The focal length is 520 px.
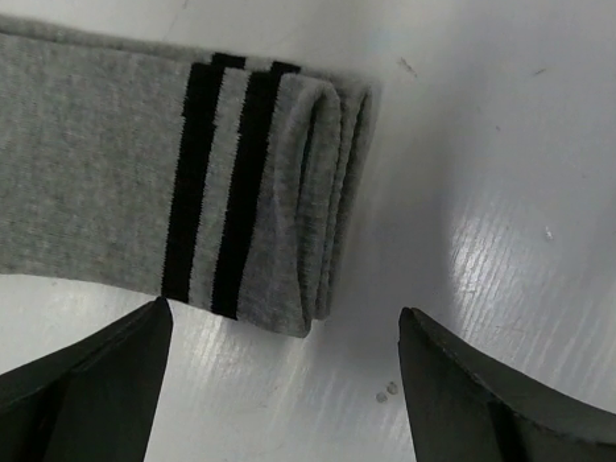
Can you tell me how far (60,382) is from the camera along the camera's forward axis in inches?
3.36

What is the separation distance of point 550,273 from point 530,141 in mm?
43

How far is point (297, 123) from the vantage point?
0.147 m

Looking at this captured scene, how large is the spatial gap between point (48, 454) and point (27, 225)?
116 millimetres

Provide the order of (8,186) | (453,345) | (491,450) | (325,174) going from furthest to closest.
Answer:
(8,186) > (325,174) > (453,345) > (491,450)

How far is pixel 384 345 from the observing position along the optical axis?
176 mm

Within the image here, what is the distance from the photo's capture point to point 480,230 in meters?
0.166

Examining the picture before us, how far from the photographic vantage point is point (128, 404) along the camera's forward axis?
113mm

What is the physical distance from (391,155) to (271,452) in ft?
0.377

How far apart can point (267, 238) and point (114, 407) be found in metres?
0.076

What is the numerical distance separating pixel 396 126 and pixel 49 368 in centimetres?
12.0

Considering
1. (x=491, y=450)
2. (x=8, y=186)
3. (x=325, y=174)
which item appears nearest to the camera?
(x=491, y=450)

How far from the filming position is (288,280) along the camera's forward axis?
156 millimetres

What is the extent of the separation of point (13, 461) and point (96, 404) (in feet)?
0.088

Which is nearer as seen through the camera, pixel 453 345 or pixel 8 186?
pixel 453 345

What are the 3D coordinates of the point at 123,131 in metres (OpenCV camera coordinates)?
(-0.061, -0.033, 0.170)

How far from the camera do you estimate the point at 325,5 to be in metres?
0.163

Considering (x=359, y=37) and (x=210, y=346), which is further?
(x=210, y=346)

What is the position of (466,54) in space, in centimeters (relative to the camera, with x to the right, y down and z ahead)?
(4.8, -5.4, 16.0)

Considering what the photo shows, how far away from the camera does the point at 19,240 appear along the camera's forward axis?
0.174 m

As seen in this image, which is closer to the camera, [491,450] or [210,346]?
[491,450]

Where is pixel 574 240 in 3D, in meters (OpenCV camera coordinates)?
(0.085, 0.003, 0.163)

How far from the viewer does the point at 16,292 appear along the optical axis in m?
0.191
